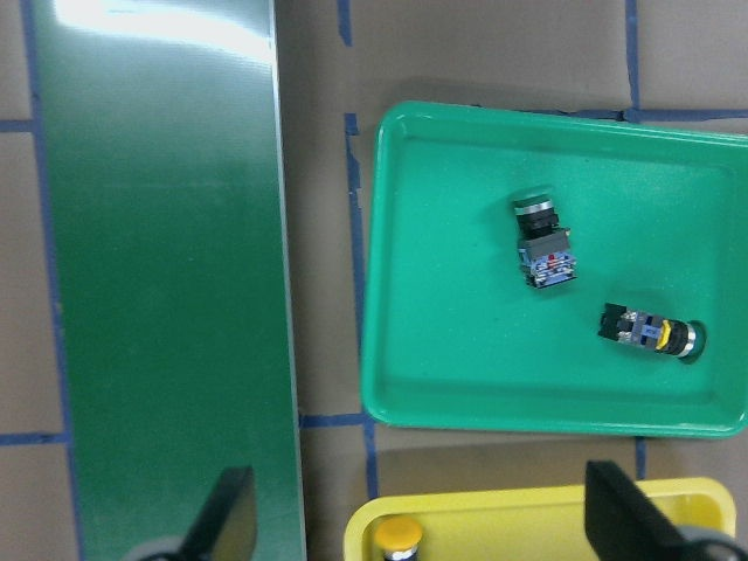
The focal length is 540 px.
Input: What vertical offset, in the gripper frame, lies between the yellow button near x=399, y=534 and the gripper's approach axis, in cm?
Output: About 17.5cm down.
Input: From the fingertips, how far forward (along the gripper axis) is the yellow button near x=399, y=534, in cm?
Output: 25.7cm or so.
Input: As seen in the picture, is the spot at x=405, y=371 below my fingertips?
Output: No.
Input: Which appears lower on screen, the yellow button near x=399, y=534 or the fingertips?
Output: In the frame, the yellow button near x=399, y=534 appears lower than the fingertips.
